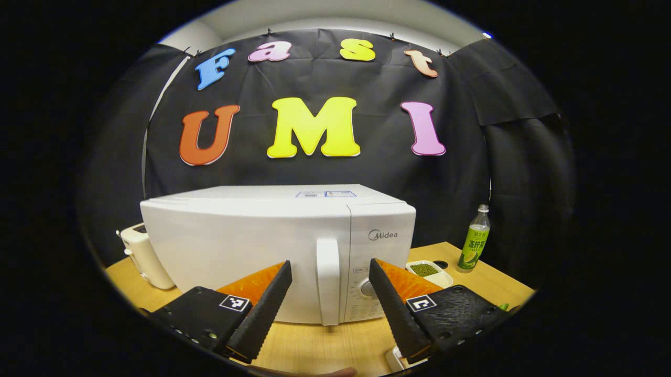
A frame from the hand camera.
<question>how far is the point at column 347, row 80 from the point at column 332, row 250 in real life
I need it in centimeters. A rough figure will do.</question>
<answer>74</answer>
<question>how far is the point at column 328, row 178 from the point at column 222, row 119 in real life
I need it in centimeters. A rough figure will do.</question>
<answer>53</answer>
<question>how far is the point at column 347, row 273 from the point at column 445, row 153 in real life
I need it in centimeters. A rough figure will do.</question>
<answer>68</answer>
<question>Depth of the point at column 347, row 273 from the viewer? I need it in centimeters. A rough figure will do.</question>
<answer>15</answer>
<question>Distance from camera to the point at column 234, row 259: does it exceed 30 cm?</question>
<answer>No</answer>
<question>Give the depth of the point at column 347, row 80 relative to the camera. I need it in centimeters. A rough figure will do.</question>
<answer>57</answer>
